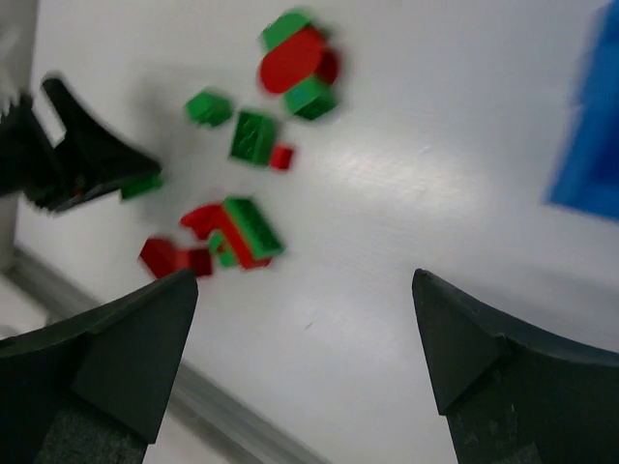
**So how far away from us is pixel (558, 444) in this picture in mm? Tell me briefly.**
The depth is 63 millimetres.

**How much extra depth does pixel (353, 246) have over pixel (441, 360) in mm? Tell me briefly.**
198 millimetres, approximately.

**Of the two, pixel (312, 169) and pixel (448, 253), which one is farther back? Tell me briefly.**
The more distant is pixel (312, 169).

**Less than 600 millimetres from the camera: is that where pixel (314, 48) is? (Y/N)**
Y

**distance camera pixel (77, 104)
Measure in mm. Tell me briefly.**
Around 329 millimetres.

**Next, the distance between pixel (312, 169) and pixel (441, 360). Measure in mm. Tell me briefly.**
They're about 236 millimetres apart.

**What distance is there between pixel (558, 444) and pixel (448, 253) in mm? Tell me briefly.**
219 millimetres or so.

